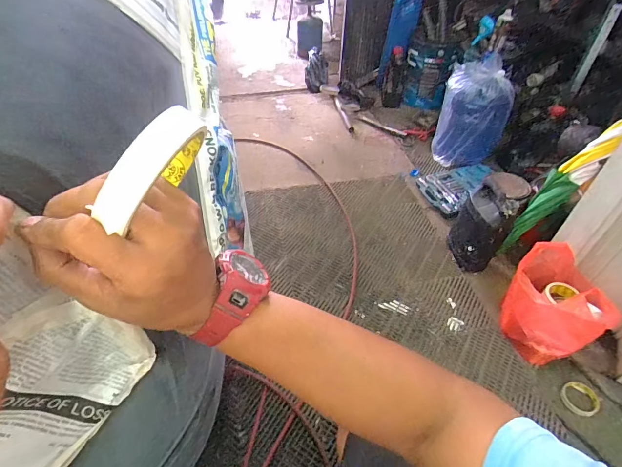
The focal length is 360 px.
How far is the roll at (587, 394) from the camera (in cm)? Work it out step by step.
Edge pixels: (560, 398), (600, 398)
Physical size: about 11.0 cm
Size in pixels = 600 - 560 = 40 px
Distance from the camera = focal length * physical size / size in pixels = 360 * 11.0 / 40 = 99.0 cm
